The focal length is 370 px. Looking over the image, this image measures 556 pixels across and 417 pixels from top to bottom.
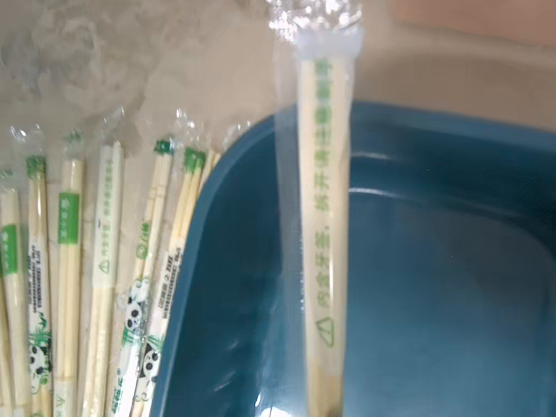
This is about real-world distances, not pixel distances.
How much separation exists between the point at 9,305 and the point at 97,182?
9.1 cm

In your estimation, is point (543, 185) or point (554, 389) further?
point (554, 389)

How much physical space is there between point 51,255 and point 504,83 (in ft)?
0.863

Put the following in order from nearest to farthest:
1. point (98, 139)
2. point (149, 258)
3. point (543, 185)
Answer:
1. point (543, 185)
2. point (149, 258)
3. point (98, 139)

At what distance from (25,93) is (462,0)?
25.5 cm

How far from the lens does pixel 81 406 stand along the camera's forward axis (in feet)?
0.731

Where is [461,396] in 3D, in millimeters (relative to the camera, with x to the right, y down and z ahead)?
(85, 81, 151)

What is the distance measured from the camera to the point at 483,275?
0.502 ft

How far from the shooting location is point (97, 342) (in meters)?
0.223

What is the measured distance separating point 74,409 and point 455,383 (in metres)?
0.212

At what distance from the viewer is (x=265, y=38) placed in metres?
0.209

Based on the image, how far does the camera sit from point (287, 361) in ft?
0.597

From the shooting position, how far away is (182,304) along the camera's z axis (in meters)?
0.140

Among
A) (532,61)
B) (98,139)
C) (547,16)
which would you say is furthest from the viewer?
(98,139)

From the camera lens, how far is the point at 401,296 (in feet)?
0.537

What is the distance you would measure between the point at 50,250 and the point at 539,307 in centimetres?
26.7

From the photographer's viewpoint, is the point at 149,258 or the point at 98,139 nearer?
the point at 149,258

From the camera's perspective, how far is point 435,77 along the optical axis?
174 millimetres

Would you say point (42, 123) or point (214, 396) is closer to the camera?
point (214, 396)

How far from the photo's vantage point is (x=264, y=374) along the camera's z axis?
7.22 inches

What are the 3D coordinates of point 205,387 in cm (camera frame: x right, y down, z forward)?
(-2.9, 7.1, 15.5)

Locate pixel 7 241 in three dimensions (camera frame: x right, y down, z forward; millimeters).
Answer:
(-161, 21, 253)

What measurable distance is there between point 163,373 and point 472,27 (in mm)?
187
